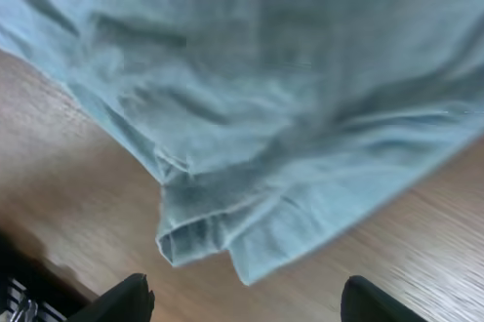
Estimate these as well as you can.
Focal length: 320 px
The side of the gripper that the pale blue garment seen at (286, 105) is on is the right.
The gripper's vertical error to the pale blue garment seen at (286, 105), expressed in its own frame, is 42 mm up.
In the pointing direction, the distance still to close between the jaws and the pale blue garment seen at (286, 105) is 63 mm.
